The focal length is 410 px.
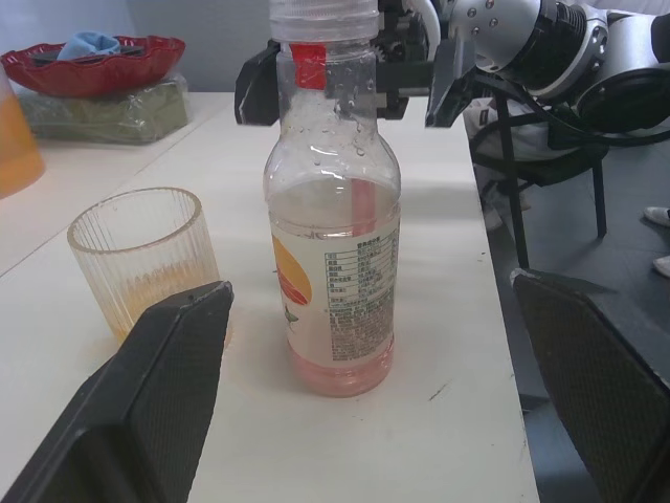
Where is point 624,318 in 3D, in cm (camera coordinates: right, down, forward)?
(4.7, 1.1, 6.6)

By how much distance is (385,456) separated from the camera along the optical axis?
0.646ft

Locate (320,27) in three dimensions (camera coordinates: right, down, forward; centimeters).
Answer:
(-0.5, -8.0, 14.7)

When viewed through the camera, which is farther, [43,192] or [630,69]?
[43,192]

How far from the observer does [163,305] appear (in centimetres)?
7.8

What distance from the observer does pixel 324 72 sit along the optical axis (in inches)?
6.08

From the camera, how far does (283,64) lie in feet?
0.52

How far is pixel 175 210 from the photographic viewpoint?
0.817ft

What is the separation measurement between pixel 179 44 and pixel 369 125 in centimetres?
55.6

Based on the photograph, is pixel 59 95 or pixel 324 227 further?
pixel 59 95

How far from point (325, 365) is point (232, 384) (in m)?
0.06

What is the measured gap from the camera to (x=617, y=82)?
0.27 meters

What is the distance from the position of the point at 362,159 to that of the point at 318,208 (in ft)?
0.09

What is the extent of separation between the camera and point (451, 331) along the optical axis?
0.26 metres

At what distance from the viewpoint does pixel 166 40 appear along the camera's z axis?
64.9cm

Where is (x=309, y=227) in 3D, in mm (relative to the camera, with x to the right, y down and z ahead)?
(-11, -10, 177)

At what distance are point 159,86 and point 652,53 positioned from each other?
0.56 metres

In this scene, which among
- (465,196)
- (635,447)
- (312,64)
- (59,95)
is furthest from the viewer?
(59,95)

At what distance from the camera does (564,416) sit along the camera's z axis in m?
0.08

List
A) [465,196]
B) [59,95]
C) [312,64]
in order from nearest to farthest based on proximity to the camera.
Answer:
[312,64] < [465,196] < [59,95]

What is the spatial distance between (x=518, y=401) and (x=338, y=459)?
0.10m

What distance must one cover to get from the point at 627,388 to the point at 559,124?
1.021ft

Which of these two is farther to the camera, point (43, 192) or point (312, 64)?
point (43, 192)
